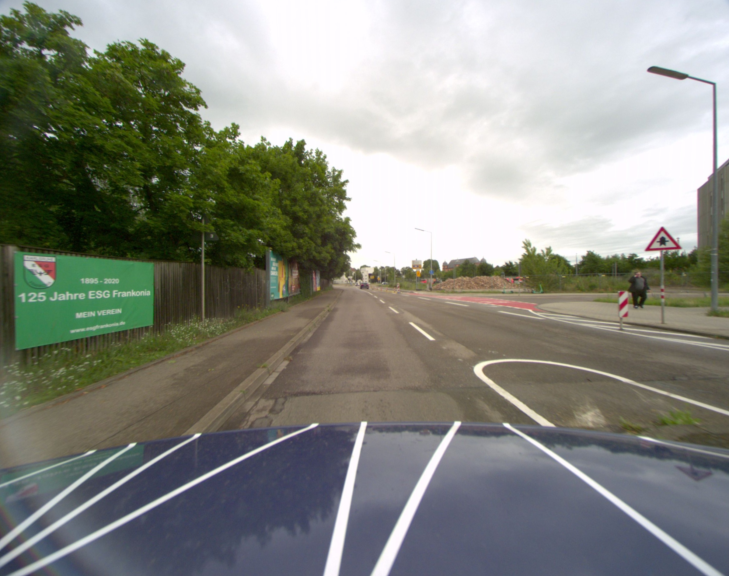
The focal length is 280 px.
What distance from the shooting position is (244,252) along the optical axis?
847 centimetres

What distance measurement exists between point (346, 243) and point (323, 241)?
2.86 m

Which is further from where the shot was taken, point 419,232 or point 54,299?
point 419,232

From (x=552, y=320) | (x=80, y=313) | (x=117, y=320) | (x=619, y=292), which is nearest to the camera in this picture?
(x=80, y=313)

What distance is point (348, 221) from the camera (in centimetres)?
2283

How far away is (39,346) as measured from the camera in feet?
14.7

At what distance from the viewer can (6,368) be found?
410 centimetres

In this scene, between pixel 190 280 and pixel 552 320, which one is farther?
pixel 552 320

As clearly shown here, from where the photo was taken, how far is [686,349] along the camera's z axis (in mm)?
7038

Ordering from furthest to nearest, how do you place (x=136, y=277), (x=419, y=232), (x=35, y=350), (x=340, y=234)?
(x=419, y=232) > (x=340, y=234) > (x=136, y=277) > (x=35, y=350)

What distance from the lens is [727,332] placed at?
8672mm

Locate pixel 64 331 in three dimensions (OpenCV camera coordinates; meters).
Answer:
(-5.23, 0.75, 4.85)

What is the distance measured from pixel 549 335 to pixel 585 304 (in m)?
15.7

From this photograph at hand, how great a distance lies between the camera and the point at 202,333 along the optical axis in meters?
7.02

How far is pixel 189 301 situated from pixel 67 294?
10.3 feet

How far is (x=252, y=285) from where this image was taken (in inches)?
461

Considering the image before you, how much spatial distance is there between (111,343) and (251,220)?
4686mm

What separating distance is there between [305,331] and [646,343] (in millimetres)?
9745

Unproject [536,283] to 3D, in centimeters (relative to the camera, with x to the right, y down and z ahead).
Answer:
(1999, -53, 3213)

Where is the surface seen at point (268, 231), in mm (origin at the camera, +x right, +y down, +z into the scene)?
(-2986, -1754, 8558)

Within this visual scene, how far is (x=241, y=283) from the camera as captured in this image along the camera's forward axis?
10792 mm

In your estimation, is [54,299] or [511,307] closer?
[54,299]

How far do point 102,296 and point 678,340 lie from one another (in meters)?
14.1
